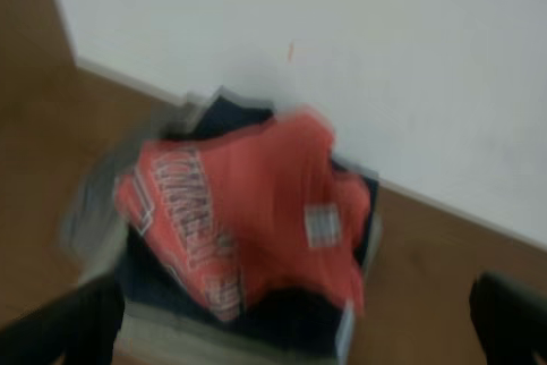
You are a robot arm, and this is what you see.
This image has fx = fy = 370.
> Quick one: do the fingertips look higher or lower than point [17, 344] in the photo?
Higher.
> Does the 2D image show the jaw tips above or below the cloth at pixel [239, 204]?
Below.
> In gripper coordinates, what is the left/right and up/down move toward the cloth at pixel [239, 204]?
57 mm left, 124 mm down.
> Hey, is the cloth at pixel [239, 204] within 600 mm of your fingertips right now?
Yep.
